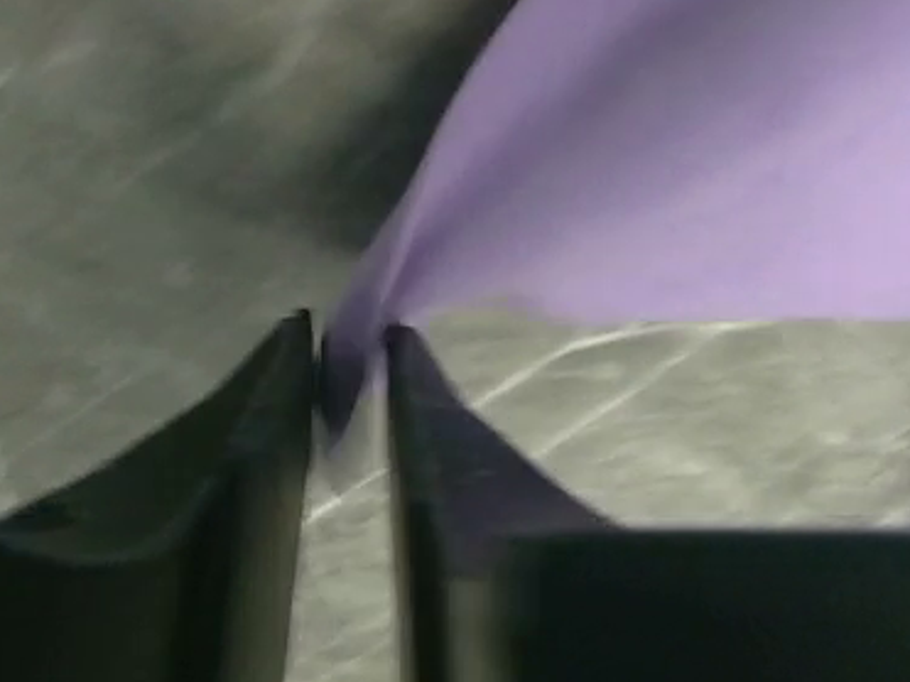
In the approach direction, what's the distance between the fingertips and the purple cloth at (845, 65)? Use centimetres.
6.0
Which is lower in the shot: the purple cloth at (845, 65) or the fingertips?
the fingertips
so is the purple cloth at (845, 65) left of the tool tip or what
no
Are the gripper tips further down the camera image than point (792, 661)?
no
